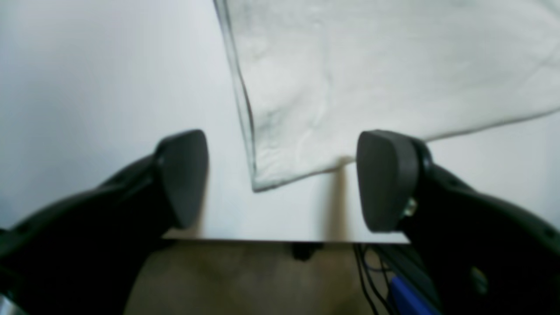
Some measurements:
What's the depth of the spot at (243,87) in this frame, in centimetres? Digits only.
12.7
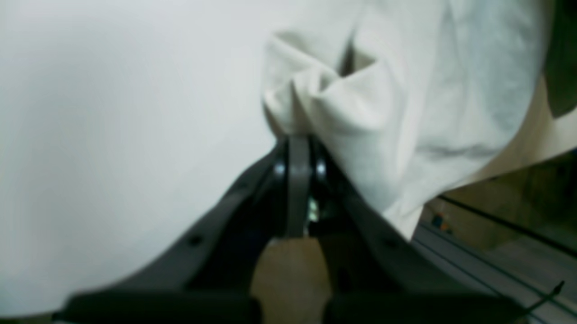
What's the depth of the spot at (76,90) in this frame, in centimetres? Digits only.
9.7
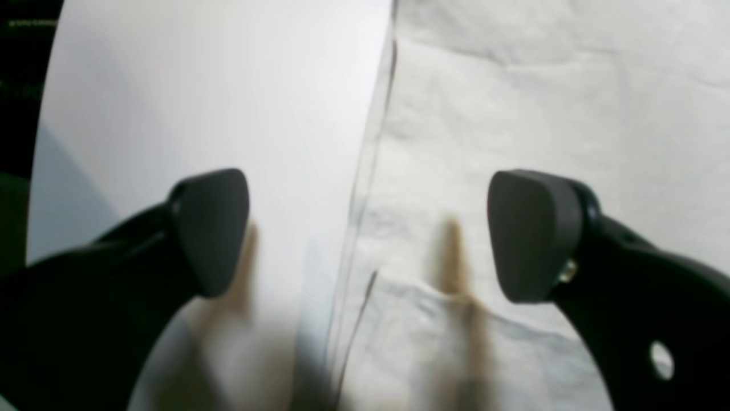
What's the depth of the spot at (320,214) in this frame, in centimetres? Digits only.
16.7
